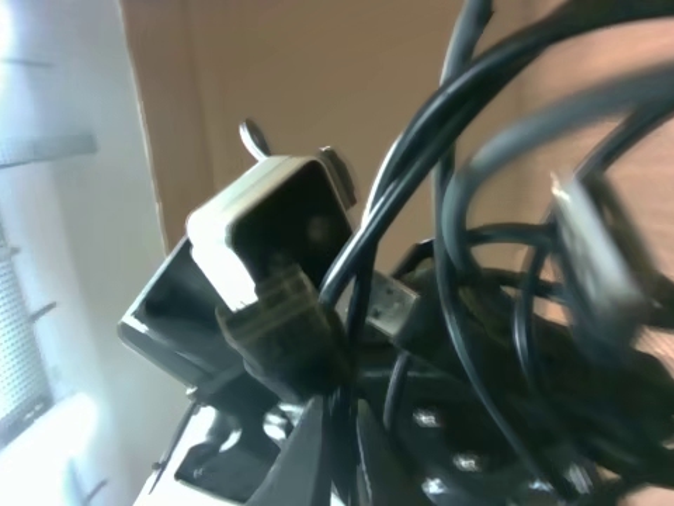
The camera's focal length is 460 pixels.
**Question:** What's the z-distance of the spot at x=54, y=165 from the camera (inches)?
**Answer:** About 108.8 in.

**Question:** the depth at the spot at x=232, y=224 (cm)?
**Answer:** About 12.6 cm.

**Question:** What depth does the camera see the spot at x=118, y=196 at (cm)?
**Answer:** About 276.4 cm.

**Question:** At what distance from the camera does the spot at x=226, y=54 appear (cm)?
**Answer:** About 87.0 cm.

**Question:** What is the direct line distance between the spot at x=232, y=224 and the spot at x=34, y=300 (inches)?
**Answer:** About 135.8 in.

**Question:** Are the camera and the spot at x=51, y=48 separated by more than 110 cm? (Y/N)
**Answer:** Y.

